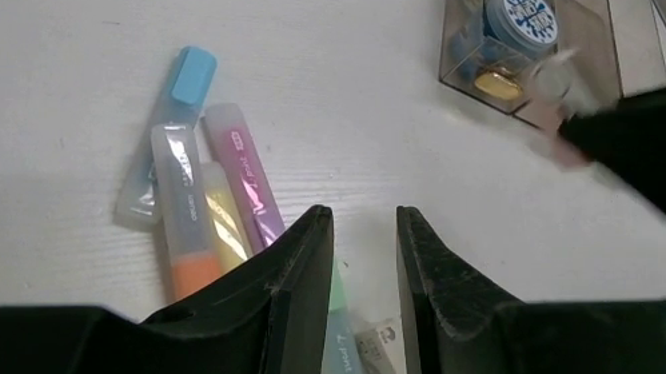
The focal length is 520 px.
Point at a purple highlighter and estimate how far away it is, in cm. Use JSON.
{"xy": [234, 147], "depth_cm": 31.4}
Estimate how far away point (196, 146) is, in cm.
29.5
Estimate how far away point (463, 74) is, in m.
0.435
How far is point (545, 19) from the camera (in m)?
0.437
